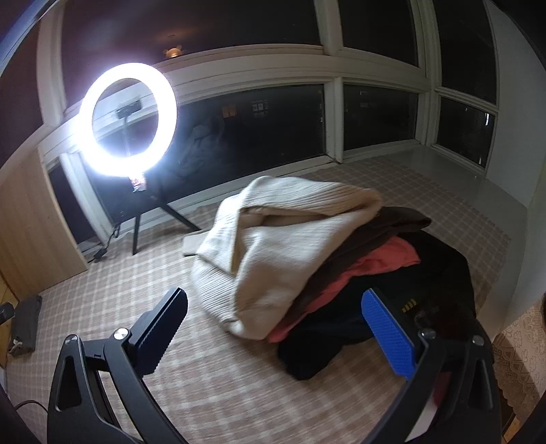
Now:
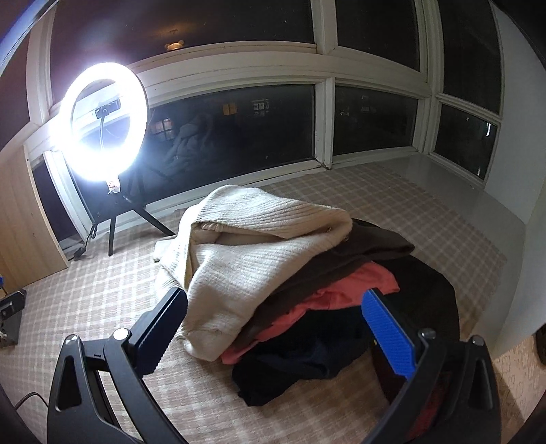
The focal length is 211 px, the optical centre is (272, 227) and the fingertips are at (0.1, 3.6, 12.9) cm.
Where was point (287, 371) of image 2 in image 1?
[338, 335]
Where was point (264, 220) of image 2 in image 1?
[310, 200]
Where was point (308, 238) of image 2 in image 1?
[349, 213]
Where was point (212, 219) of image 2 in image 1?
[260, 203]
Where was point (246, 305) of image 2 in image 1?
[300, 276]
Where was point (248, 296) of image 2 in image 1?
[303, 267]
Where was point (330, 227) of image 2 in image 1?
[365, 204]
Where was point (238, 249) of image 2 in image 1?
[286, 228]
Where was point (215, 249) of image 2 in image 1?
[265, 230]
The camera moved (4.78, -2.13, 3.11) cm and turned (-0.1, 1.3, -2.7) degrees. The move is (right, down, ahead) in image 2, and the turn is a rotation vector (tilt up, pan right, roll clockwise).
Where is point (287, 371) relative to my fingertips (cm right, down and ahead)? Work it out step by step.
Same point in image 1: (338, 335)
Lens distortion: too large to triangulate
Estimated depth ≈ 17.6 cm
Right of the camera ≈ 1.5 cm
Down from the camera ≈ 14.6 cm
From the fingertips = (right, down, depth) − fingertips = (1.5, 14.6, 17.6) − (0.1, 3.6, 12.9) = (1.4, 11.0, 4.7) cm
Between the fingers? no
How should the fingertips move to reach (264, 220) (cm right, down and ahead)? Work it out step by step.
Same point in image 1: (310, 200)
Lens distortion: small
With the camera's turn undone = (310, 200) rotated by (0.1, -1.3, 2.7) degrees = (306, 201)
Shift in x = 306 − 264 = 42 px
Pixels from centre = 306 − 272 = 34 px
Depth = (focal length × move right − pixels from centre × move ahead) ÷ shift = (211 × 4.78 − 34 × 3.11) ÷ 42 = (1008.58 − 105.74) ÷ 42 = 902.84 ÷ 42 = 21.5 cm
Right of the camera = (x − centre x) × depth ÷ focal length = (264 − 272) × 21.5 ÷ 211 = -0.8 cm
Down from the camera = (y − centre y) × depth ÷ focal length = (220 − 227) × 21.5 ÷ 211 = -0.7 cm
From the fingertips = (right, down, depth) − fingertips = (-0.8, -0.7, 21.5) − (0.1, 3.6, 12.9) = (-0.9, -4.3, 8.6) cm
Between the fingers? no
